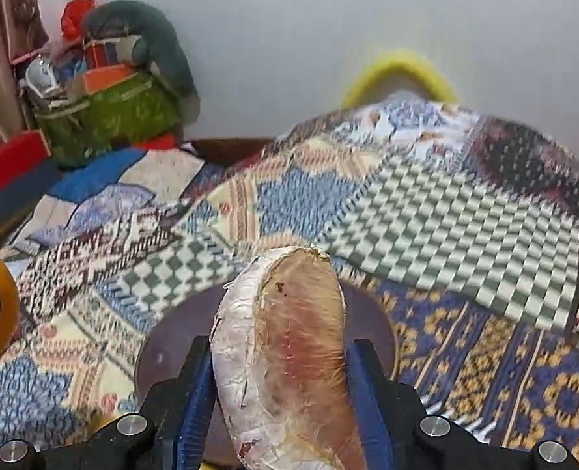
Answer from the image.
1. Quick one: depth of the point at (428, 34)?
Maybe 117.0 cm.
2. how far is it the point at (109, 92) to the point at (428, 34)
119.5 cm or so.
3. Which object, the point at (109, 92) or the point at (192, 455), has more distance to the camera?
That's the point at (109, 92).
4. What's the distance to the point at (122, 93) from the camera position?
About 146.5 cm.
